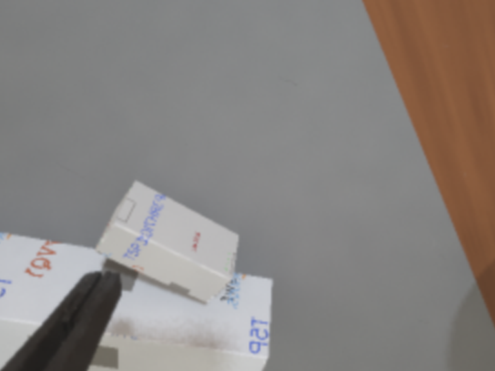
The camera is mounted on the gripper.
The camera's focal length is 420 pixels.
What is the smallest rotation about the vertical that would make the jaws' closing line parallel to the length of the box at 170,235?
Approximately 36°

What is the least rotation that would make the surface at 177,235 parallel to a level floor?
Approximately 90°

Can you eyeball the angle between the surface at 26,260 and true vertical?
Approximately 0°

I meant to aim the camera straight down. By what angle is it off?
Approximately 38°

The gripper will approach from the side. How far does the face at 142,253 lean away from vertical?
Approximately 90°

